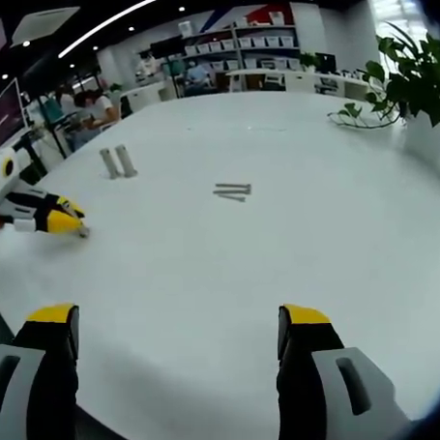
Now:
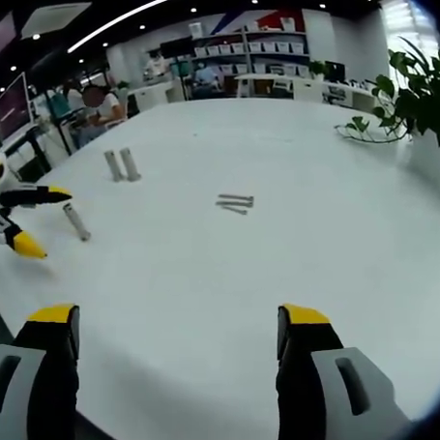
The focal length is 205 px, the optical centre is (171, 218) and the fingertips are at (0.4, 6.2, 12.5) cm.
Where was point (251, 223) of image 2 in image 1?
[249, 212]
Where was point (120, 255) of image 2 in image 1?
[119, 250]
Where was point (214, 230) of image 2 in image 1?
[212, 220]
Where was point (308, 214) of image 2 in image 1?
[306, 199]
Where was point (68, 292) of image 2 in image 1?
[67, 291]
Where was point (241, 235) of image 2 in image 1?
[238, 225]
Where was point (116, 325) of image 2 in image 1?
[116, 321]
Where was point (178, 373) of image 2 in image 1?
[180, 368]
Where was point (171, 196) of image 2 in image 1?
[168, 190]
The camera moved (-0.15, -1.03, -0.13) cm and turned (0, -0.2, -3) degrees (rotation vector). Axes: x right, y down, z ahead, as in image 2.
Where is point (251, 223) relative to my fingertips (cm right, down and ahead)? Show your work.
Same point in image 1: (249, 212)
Lens distortion: small
With the camera's turn undone = (249, 212) rotated by (0, 0.2, 3) degrees = (250, 216)
Shift in y = 216 − 223 = -7 px, too small to triangulate
Estimated depth ≈ 24.1 cm
Right of the camera ≈ 10.0 cm
Down from the camera ≈ 0.7 cm
From the fingertips = (right, down, depth) − fingertips = (10.0, 0.7, 24.1) − (0.4, 6.2, 12.5) = (9.6, -5.5, 11.6) cm
If I closed now, would that point be between the fingertips? no
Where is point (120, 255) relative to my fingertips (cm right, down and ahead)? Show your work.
Same point in image 1: (119, 250)
Lens distortion: small
With the camera's turn undone = (119, 250) rotated by (0, 0.2, 3) degrees = (118, 247)
Shift in y = 247 − 255 = -8 px, too small to triangulate
Estimated depth ≈ 25.1 cm
Right of the camera ≈ -6.5 cm
Down from the camera ≈ 4.7 cm
From the fingertips = (right, down, depth) − fingertips = (-6.5, 4.7, 25.1) − (0.4, 6.2, 12.5) = (-6.9, -1.5, 12.6) cm
If I closed now, would that point be between the fingertips? no
